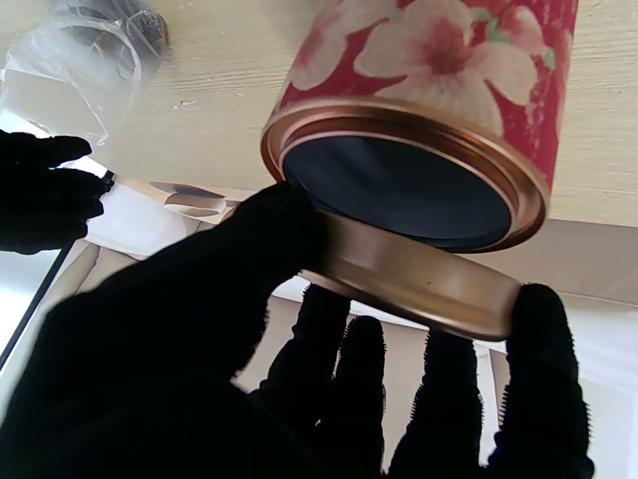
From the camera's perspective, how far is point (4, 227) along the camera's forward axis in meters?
0.196

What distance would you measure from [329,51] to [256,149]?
398 mm

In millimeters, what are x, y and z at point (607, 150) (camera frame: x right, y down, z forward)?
(235, -72, 303)

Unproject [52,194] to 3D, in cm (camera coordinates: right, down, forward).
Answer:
(-17.4, -2.9, 22.8)

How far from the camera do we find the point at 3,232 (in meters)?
0.196

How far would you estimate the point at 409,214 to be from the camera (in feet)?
0.457

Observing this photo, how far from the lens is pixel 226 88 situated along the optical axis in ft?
1.277

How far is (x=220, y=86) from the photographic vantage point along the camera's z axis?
390 mm

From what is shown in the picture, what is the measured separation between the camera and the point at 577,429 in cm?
10.1

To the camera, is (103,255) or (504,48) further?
(103,255)

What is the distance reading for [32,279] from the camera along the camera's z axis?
0.942 m

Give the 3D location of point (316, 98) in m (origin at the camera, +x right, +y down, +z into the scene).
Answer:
(-0.001, -0.039, 0.102)

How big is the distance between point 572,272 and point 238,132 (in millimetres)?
459

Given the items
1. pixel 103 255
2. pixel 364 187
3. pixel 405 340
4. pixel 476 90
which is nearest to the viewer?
pixel 476 90

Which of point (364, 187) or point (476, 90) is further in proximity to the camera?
point (364, 187)

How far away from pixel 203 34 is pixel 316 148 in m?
0.285

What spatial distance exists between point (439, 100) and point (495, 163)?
0.073ft

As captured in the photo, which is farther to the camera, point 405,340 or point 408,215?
point 405,340

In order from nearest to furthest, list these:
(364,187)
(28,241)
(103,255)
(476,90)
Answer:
(476,90) < (364,187) < (28,241) < (103,255)

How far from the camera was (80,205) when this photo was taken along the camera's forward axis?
9.29 inches

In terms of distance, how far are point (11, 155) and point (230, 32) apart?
0.196 m

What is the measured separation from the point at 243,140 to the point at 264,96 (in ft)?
0.369

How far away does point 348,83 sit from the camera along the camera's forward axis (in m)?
0.098
